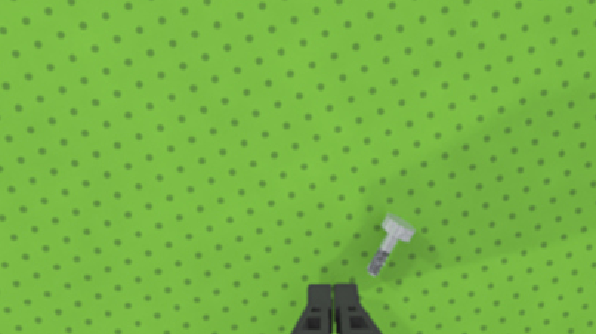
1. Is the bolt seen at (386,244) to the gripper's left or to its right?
right
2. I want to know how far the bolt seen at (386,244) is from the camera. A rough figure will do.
~7 inches
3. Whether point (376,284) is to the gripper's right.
yep
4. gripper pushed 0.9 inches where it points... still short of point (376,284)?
nope
